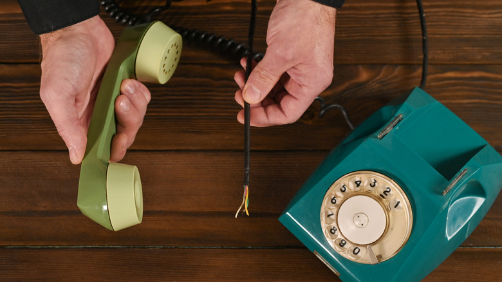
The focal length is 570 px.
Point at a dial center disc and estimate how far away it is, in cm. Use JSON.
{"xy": [362, 219], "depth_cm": 51.9}
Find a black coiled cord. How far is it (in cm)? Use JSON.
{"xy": [216, 42], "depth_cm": 61.5}
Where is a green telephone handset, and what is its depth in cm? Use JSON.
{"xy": [96, 170], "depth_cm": 51.8}
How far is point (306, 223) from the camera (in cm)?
52.0
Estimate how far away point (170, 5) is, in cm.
63.2
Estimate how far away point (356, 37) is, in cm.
63.8
